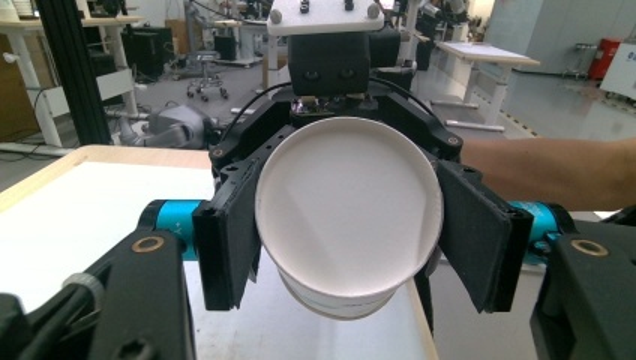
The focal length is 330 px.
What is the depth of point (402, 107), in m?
0.180
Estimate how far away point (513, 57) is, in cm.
269.7
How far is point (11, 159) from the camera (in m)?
1.809
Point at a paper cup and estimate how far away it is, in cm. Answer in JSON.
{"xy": [350, 194], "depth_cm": 8.6}
